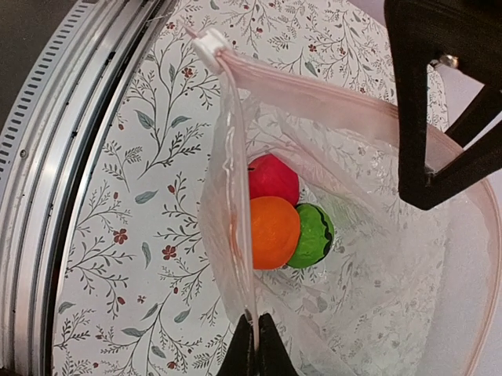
the red toy apple near (x=271, y=178) lateral side relative to the gripper	right
forward gap from the fingertips along the gripper's pointing direction to the red toy apple near (x=271, y=178)	20.3 centimetres
